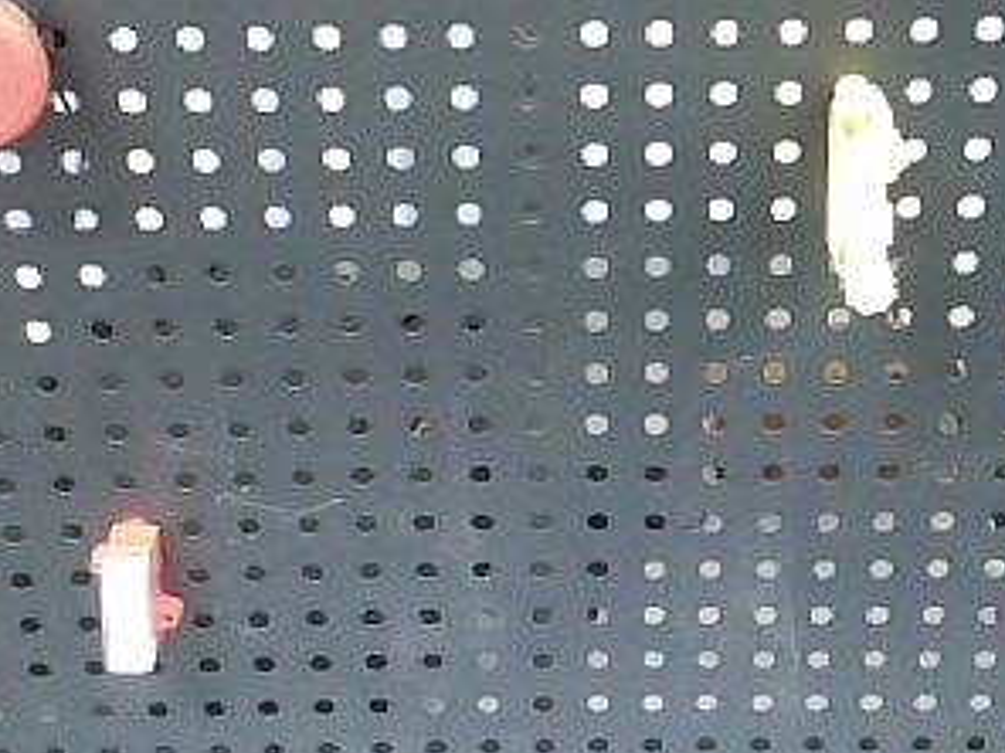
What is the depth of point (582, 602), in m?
0.471
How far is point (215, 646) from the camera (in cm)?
47.8
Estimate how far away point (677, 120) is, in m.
0.409
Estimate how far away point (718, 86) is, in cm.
40.5
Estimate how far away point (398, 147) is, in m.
0.408
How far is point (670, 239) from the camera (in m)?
0.424
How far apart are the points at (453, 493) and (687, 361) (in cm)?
7.5
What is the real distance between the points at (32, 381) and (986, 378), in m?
0.249
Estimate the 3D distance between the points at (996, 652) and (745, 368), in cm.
12.0
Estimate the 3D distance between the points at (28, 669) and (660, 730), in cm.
18.3
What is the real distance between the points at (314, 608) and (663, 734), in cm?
10.9
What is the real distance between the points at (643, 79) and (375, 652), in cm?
18.8
